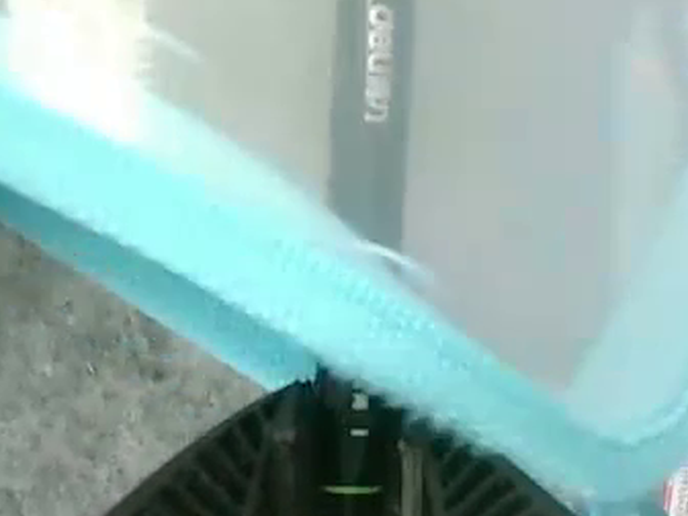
the surface at (504, 400)-the surface at (56, 447) closer to camera ... The surface at (504, 400)
measured distance the surface at (431, 355) to the surface at (531, 119) ... 0.117 m
depth to the surface at (431, 355) ... 0.119 m
